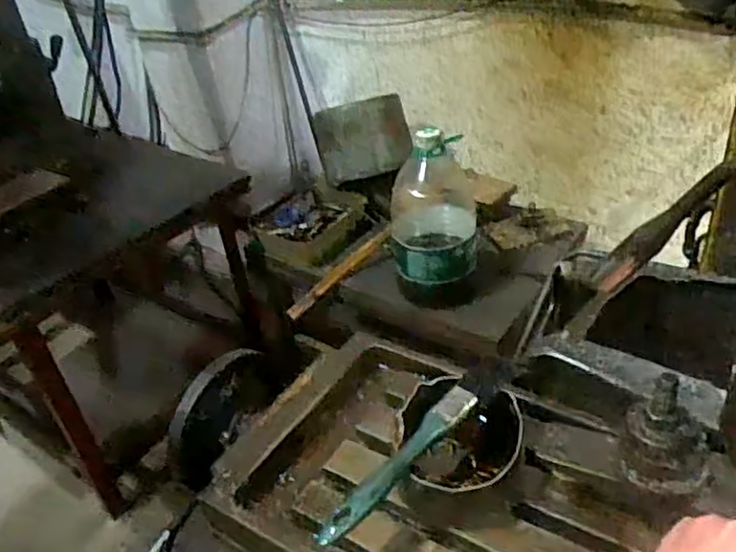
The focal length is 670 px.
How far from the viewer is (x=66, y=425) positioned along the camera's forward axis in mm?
1610

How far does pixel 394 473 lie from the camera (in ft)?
1.627

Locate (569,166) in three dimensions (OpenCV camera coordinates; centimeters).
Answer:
(52.1, -28.1, 170.0)

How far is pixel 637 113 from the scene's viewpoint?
1535 mm

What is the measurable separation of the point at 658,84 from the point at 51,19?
141.2cm

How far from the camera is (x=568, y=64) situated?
1.563 m

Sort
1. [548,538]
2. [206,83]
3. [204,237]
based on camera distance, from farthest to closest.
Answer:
[204,237]
[206,83]
[548,538]

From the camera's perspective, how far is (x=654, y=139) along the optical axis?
1554 millimetres

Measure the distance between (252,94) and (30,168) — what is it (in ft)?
2.210

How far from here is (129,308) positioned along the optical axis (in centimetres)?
205.9

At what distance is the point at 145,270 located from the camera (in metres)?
2.067

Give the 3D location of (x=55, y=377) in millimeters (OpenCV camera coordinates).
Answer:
(-700, 228, 1519)

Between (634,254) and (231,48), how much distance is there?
6.078 feet

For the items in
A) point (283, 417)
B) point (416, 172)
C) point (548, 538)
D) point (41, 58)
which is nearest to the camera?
point (548, 538)

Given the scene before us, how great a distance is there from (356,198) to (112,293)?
85.0 cm

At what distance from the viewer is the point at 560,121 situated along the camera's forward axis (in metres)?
1.647

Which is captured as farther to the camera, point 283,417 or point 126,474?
point 126,474

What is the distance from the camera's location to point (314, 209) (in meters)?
1.711

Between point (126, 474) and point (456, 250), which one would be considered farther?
point (126, 474)

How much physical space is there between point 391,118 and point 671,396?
4.255 ft

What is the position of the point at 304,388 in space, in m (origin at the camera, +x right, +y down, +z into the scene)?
(-0.064, 0.114, 0.678)

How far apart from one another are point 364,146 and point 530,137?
44.1 cm

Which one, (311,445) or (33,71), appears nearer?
(311,445)
